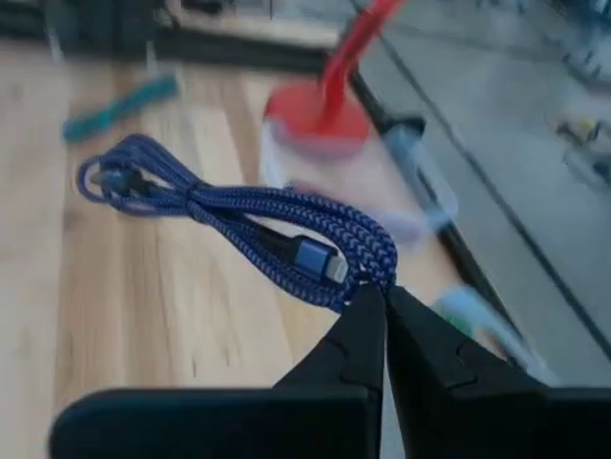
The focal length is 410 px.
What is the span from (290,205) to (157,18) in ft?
1.949

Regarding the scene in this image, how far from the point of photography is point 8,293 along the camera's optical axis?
34.0 centimetres

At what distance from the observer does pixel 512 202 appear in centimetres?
228.8

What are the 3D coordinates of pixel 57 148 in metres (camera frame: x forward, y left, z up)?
(0.447, 0.254, 0.083)

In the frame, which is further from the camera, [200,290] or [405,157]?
[405,157]

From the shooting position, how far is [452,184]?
2.243 meters

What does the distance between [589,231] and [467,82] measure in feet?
5.122

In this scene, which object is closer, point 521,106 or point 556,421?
point 556,421

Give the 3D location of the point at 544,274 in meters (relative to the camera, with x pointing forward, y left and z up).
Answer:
(1.955, -1.199, -0.227)

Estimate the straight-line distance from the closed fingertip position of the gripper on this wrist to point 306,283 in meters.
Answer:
0.024

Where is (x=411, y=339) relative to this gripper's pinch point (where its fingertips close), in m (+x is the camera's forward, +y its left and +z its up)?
(-0.034, 0.002, -0.001)

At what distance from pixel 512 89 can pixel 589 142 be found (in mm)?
763

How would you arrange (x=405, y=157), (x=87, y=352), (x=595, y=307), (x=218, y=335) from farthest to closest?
(x=595, y=307), (x=405, y=157), (x=218, y=335), (x=87, y=352)

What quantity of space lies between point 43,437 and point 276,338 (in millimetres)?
174

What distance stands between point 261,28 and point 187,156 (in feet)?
1.134

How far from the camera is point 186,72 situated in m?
0.597

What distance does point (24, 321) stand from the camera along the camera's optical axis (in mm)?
330

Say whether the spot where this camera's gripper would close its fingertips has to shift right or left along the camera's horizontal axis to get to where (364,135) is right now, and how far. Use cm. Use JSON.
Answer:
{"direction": "right", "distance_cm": 6.3}

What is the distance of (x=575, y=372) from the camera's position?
1.597 metres

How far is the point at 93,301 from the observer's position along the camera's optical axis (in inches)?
13.88

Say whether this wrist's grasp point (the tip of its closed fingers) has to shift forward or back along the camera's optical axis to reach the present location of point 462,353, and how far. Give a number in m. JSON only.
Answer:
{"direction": "back", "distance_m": 0.042}

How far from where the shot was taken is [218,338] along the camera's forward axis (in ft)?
1.173

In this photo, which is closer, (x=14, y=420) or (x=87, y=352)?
(x=14, y=420)

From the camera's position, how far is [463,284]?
469 mm

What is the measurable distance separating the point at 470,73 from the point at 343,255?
147.69 inches

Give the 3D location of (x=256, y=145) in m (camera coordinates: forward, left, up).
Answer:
(0.536, 0.061, 0.107)

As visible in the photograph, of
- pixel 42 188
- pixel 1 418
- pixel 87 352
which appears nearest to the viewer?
pixel 1 418
